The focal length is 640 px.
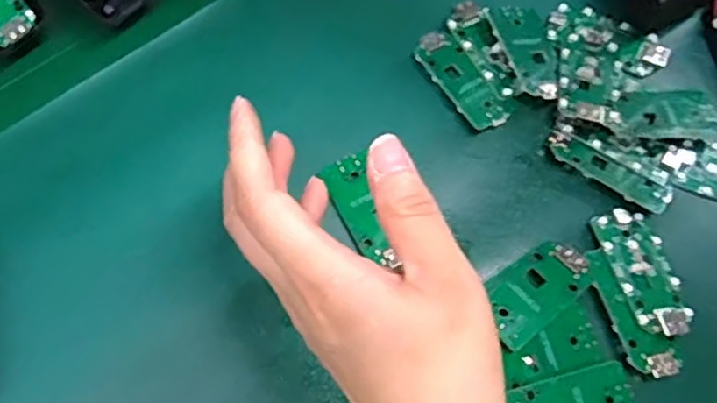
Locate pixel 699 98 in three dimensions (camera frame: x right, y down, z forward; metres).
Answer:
(0.180, -0.055, 0.393)

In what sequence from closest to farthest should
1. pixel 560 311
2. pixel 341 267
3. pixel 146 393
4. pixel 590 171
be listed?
pixel 341 267
pixel 146 393
pixel 560 311
pixel 590 171

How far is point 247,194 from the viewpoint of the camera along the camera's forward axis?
215mm

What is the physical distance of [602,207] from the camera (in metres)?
0.354

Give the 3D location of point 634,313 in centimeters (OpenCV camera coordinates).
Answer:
(12.7, 5.4, 33.2)

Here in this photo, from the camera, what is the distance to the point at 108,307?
0.295 metres

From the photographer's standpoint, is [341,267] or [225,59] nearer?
[341,267]

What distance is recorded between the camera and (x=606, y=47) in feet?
1.296

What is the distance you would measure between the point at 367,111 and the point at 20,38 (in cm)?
20.0

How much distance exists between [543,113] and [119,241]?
240mm

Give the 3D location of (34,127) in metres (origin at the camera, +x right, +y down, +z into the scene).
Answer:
(-0.173, -0.040, 0.317)

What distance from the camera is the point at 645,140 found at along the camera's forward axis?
0.372 m

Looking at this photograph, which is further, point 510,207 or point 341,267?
point 510,207

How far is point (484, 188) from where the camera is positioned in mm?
356

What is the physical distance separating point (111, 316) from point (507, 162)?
22.2 centimetres

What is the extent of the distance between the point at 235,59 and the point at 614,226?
0.705ft

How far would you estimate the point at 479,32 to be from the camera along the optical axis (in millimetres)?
385

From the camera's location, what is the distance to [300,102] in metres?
0.357

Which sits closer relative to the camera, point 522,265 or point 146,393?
point 146,393

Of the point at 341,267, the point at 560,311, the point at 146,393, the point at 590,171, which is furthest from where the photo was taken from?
the point at 590,171

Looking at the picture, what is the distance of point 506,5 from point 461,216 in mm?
138

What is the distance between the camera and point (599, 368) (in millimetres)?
320

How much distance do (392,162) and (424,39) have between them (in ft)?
0.554
